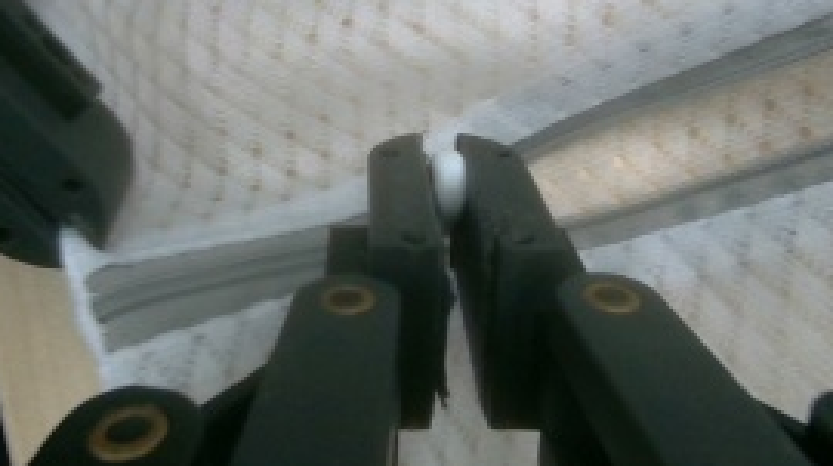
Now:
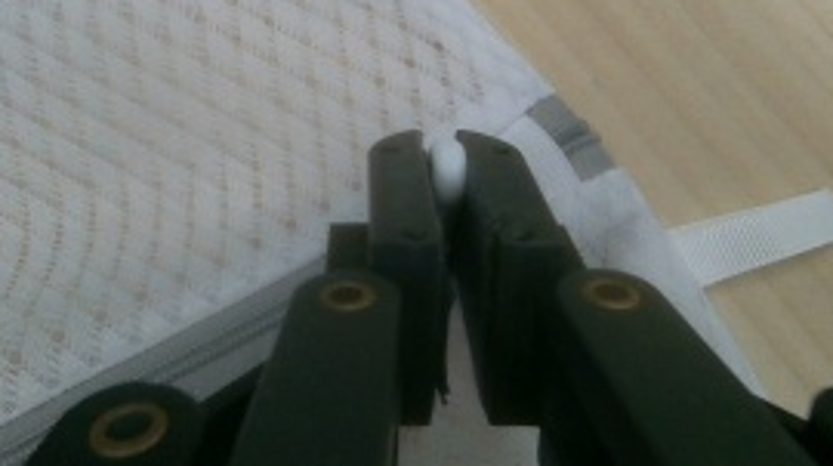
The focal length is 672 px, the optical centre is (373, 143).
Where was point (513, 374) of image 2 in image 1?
on the gripper
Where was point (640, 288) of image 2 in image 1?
on the gripper
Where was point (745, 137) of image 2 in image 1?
out of view
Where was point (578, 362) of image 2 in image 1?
on the gripper
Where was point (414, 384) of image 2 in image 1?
on the gripper
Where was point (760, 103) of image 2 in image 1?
out of view
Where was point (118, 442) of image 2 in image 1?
on the gripper
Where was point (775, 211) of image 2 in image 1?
out of view
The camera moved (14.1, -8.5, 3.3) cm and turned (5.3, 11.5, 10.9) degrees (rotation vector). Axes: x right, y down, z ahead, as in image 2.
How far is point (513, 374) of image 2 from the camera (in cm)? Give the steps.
In image 1: it moves with the camera, so can't triangulate
Estimated depth ≈ 7.5 cm
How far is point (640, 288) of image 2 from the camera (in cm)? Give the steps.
In image 1: it moves with the camera, so can't triangulate
Estimated depth ≈ 7.0 cm
